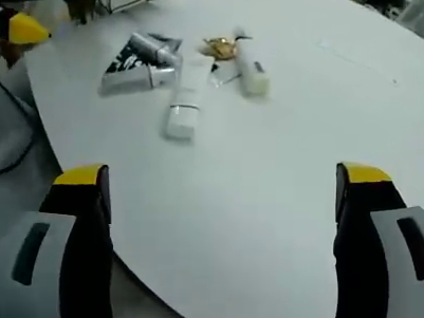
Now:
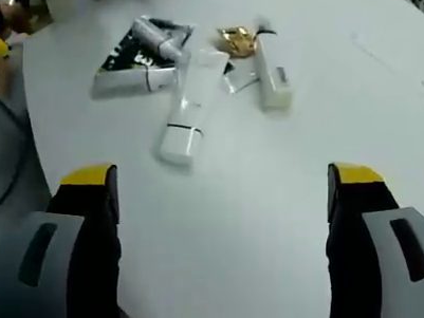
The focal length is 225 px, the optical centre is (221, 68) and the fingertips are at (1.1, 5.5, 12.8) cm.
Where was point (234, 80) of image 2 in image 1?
[219, 76]
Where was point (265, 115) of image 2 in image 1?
[248, 101]
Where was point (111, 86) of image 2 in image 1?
[117, 82]
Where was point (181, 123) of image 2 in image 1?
[182, 103]
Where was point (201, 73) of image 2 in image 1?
[193, 69]
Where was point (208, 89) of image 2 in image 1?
[200, 81]
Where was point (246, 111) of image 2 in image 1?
[232, 98]
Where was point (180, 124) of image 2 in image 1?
[181, 104]
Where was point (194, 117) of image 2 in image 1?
[192, 99]
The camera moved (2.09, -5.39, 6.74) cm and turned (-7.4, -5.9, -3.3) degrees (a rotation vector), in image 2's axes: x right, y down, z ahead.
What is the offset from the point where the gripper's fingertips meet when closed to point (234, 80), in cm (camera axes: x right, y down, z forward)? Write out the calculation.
Match in image 1: (219, 76)
Lens distortion: small
Corrected for the turn = (219, 76) rotated by (7.4, 5.9, 3.3) degrees = (243, 47)
Shift in y = 47 − 80 = -33 px
Pixels from centre = 47 − 68 = -21 px
Depth = (focal length × move down − pixels from centre × move ahead) / shift = (225 × (-5.39) − (-21) × 6.74) / (-33) = (-1212.75 − (-141.54)) / (-33) = -1071.21 / (-33) = 32.5 cm
Right of the camera = (x − centre x) × depth / focal length = (234 − 221) × 32.5 / 225 = 1.9 cm
Down from the camera = (y − centre y) × depth / focal length = (80 − 68) × 32.5 / 225 = 1.7 cm
Offset = (right, down, depth) − fingertips = (1.9, 1.7, 32.5) − (1.1, 5.5, 12.8) = (0.8, -3.8, 19.7) cm
Between the fingers? no
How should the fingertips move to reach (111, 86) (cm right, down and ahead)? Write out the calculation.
Match in image 1: (117, 82)
Lens distortion: large, but it has little effect on this depth
Corrected for the turn = (117, 82) rotated by (7.4, 5.9, 3.3) degrees = (144, 48)
Shift in y = 48 − 86 = -38 px
Pixels from centre = 48 − 68 = -20 px
Depth = (focal length × move down − pixels from centre × move ahead) / shift = (225 × (-5.39) − (-20) × 6.74) / (-38) = (-1212.75 − (-134.8)) / (-38) = -1077.95 / (-38) = 28.4 cm
Right of the camera ≈ -15.2 cm
Down from the camera ≈ 2.4 cm
Offset = (right, down, depth) − fingertips = (-15.2, 2.4, 28.4) − (1.1, 5.5, 12.8) = (-16.3, -3.1, 15.6) cm
Between the fingers? no
